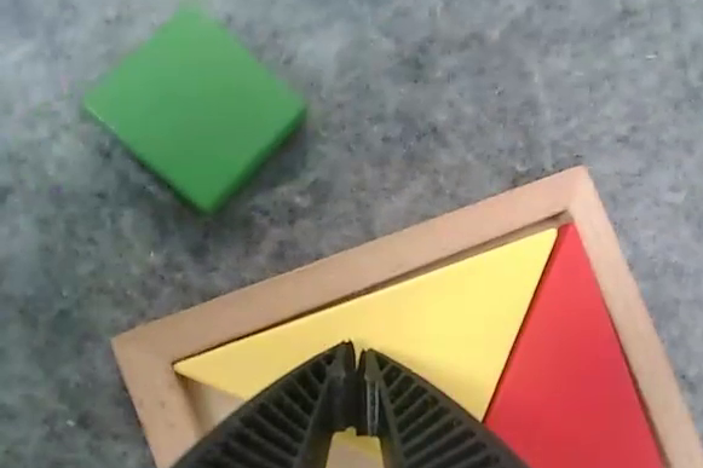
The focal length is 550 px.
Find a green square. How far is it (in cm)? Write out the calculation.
Position in the image: (194, 105)
Endpoints: (135, 50), (259, 165)
Size in pixels = √((259 - 135)² + (165 - 50)²) = 169 px
Physical size ≈ 4.0 cm
Distance = focal length × physical size / size in pixels = 550 × 4.0 / 169 = 13.0 cm
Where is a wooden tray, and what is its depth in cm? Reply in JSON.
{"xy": [363, 270], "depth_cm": 14.6}
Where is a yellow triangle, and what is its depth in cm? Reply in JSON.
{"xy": [418, 318], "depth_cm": 14.7}
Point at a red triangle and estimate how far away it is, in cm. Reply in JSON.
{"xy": [570, 385], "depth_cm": 15.4}
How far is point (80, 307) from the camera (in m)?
0.134
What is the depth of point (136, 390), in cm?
13.2
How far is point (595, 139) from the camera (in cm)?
16.6
